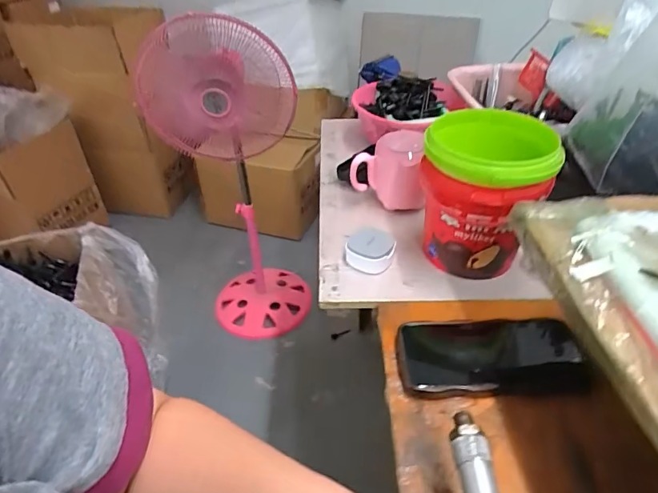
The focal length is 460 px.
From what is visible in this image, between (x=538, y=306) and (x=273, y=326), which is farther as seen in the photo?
(x=273, y=326)

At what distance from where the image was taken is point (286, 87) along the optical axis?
3.377 feet

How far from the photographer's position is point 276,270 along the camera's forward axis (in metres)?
1.59

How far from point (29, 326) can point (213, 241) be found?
1.73 m

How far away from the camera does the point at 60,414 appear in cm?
20.4

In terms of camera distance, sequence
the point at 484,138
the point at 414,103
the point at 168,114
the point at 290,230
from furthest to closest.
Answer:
the point at 290,230
the point at 168,114
the point at 414,103
the point at 484,138

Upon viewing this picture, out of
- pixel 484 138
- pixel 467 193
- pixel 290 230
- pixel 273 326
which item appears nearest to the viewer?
pixel 467 193

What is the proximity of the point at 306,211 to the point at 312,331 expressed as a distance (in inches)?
18.38

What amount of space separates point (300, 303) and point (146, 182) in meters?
0.82

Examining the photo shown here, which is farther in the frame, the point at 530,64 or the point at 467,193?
the point at 530,64

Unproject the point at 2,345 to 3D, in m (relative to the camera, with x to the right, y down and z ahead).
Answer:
(-0.131, 0.040, 0.184)

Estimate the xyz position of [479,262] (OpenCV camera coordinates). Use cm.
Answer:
(16.6, 1.8, 50.4)

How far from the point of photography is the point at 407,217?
0.62 m

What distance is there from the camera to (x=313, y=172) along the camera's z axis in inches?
60.90

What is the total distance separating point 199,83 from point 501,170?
2.440 ft

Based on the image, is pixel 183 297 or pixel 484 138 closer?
pixel 484 138

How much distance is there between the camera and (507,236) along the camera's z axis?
48.0cm

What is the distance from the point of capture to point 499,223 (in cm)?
46.6

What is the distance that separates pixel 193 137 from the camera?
3.519 ft

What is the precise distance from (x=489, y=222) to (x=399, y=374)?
0.581 feet

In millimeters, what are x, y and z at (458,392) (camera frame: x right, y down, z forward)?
(112, 127, 397)

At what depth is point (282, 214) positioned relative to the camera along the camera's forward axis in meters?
1.70

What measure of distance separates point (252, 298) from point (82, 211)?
0.87m
